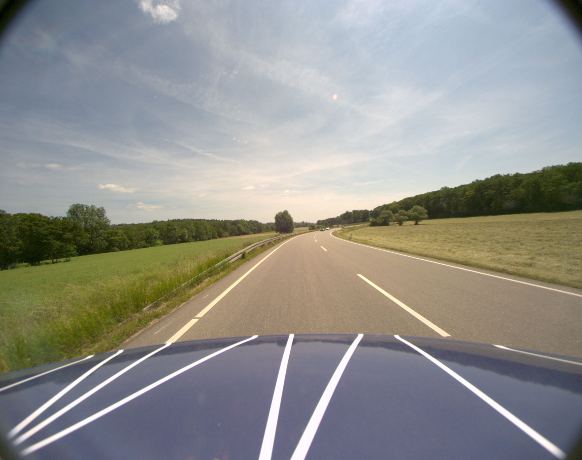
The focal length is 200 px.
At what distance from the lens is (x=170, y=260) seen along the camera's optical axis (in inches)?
801

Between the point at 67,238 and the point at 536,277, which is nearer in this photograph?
the point at 536,277

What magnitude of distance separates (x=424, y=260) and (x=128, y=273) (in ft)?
61.6

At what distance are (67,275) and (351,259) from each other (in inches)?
829

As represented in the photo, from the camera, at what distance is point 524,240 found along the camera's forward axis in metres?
23.3

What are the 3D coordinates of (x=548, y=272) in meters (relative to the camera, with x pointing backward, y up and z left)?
(-10.09, -1.96, -12.68)

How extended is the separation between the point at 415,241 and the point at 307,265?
86.8ft

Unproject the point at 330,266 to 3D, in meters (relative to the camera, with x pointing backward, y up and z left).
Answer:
(-9.27, -1.52, -1.74)

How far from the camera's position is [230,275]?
775 cm

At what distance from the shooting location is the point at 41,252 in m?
45.8

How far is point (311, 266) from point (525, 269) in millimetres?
11757

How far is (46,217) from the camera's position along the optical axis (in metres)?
47.8

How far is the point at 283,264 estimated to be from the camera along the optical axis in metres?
10.0

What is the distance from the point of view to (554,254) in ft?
43.1

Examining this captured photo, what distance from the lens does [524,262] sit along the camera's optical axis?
41.2 ft

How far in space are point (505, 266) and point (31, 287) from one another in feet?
91.7

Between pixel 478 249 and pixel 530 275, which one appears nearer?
pixel 530 275

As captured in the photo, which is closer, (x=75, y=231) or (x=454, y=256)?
(x=454, y=256)

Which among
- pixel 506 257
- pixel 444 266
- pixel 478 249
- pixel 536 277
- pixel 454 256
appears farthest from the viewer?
pixel 478 249

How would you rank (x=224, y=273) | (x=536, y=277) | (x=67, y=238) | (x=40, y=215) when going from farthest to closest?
(x=67, y=238), (x=40, y=215), (x=536, y=277), (x=224, y=273)

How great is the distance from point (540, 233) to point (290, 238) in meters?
36.7

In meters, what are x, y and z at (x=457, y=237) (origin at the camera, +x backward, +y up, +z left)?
(-31.04, -0.73, -25.10)

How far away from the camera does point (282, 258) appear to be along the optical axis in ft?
39.3
